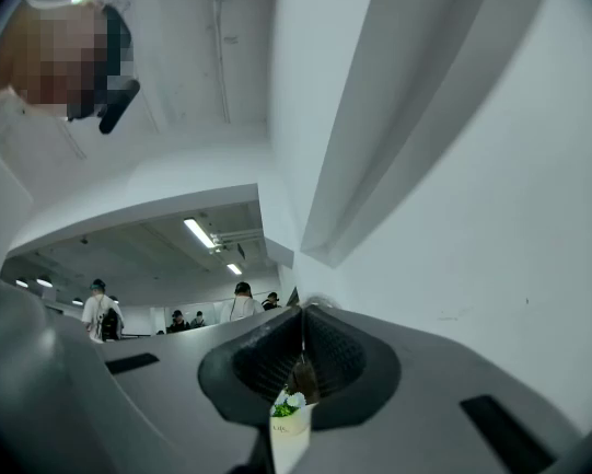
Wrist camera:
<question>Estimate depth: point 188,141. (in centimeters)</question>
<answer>Somewhere near 149 cm.</answer>
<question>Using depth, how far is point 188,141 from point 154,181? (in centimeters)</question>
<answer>It comes to 61 cm.</answer>
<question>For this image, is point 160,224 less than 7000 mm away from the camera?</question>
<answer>Yep</answer>
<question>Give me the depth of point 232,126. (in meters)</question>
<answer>Around 1.66 m.</answer>
